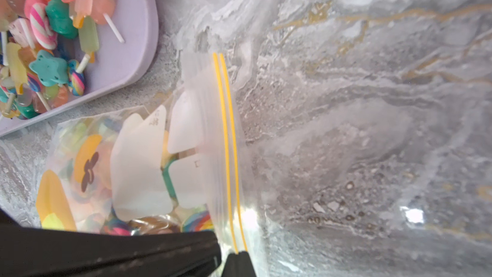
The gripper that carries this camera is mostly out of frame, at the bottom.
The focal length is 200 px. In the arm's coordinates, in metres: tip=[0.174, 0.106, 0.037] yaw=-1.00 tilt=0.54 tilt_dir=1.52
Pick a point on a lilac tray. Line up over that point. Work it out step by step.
Lilac tray: at (123, 60)
Spot straight below the gripper: (255, 236)
Gap right in the image ≈ -0.102 m
Gap up in the image ≈ 0.100 m
Image right, in the arm's axes = (cos(yaw), sin(yaw)) = (cos(-1.00), sin(-1.00)) = (0.540, -0.841)
Image up, in the arm's axes = (-sin(yaw), cos(yaw)) = (0.841, 0.540)
Move = gap right × image right + gap up × image up = -0.102 × (0.540, -0.841) + 0.100 × (0.841, 0.540) = (0.029, 0.140) m
Goal = tip + move = (0.174, 0.106) + (0.029, 0.140) = (0.203, 0.246) m
Length of the move = √(0.029² + 0.140²) = 0.143 m
Lined up before the move (within 0.02 m)? 0.143 ≥ 0.02, so no
